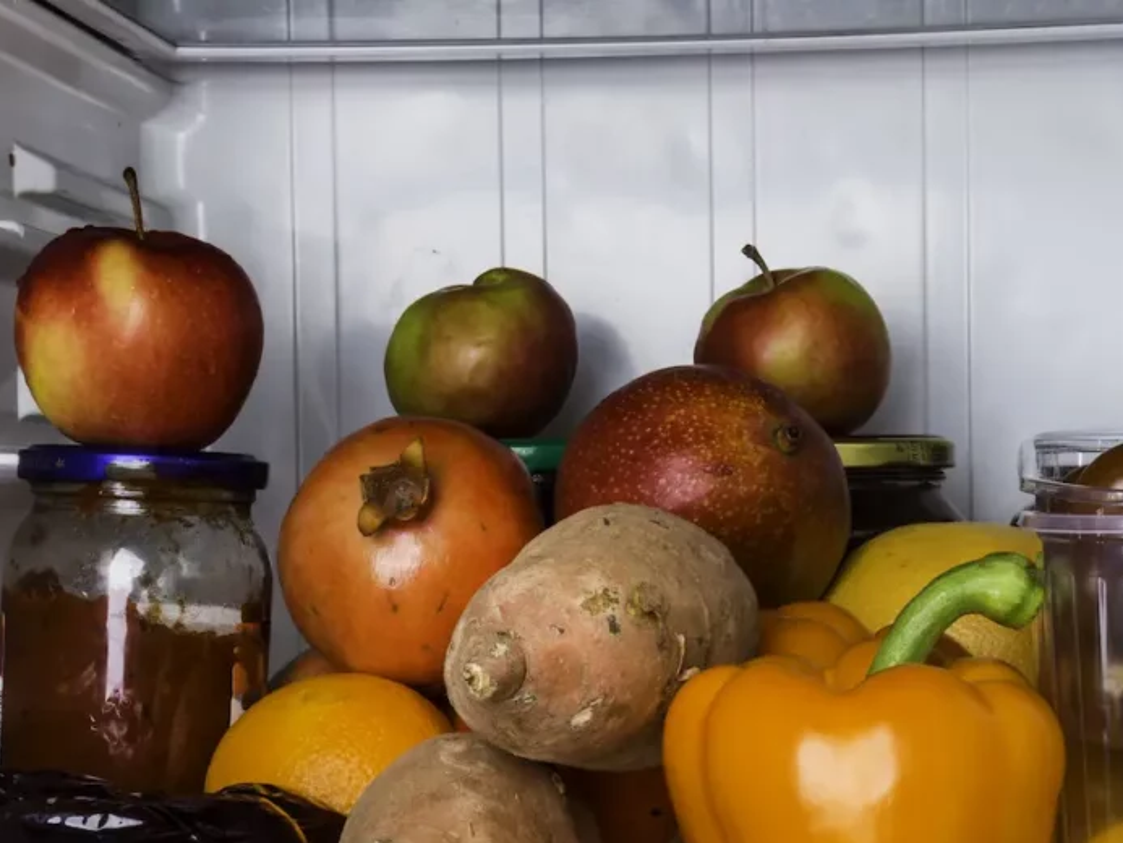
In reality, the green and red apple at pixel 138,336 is 0.07m wide.
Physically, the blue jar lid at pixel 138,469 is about 0.07m in length.
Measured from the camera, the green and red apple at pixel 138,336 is 0.64m away.
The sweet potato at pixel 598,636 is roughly 0.06m across.
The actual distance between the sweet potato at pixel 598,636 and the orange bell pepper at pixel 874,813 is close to 0.08m.
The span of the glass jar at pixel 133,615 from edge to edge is 0.08m.
